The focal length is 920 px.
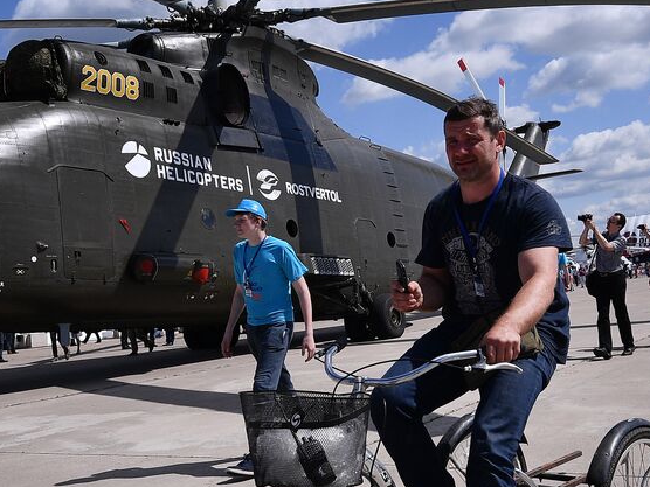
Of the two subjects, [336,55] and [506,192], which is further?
[336,55]

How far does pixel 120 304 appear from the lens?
1112 cm

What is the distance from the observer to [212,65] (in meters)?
12.8

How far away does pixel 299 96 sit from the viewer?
574 inches

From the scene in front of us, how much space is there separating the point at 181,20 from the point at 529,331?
1070 cm

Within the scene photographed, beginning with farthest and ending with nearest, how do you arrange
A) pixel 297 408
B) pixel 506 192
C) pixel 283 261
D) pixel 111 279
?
pixel 111 279 → pixel 283 261 → pixel 506 192 → pixel 297 408

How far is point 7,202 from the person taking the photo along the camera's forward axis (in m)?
9.88

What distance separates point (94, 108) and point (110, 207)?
1273 millimetres

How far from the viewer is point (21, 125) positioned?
33.8ft

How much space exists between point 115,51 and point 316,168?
3.90 metres

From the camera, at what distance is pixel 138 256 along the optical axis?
11.2 metres

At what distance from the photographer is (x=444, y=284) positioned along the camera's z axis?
3357 millimetres

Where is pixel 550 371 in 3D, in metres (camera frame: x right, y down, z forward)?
(0.74, 0.43, 3.12)

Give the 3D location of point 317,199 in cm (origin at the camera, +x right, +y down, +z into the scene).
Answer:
(-14, -68, 1424)

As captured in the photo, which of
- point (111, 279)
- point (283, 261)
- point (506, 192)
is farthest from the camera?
point (111, 279)

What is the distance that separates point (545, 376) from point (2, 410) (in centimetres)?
765

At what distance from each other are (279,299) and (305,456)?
12.1 feet

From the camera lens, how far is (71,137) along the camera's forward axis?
10682 mm

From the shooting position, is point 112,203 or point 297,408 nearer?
point 297,408

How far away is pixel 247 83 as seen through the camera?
13.1m

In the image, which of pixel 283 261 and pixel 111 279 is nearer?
pixel 283 261

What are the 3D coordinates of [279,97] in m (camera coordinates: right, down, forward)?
(-0.70, -2.21, 14.01)

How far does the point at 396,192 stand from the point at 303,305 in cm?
1082
